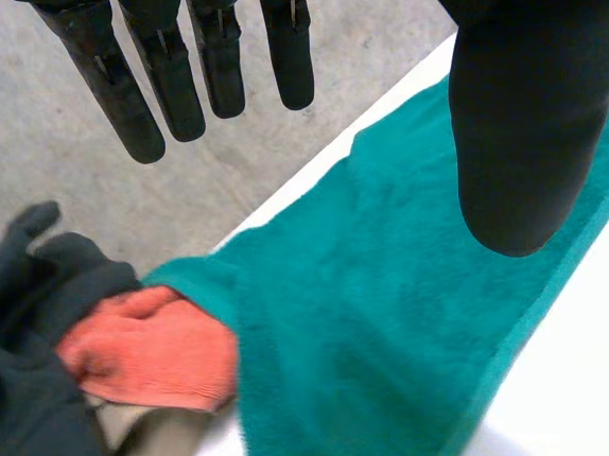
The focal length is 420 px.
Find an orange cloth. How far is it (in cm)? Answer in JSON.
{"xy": [148, 348], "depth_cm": 28.6}
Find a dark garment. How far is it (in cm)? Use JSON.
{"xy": [16, 403], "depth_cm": 25.1}
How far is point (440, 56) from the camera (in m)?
0.833
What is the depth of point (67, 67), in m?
0.624
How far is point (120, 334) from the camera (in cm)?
29.7
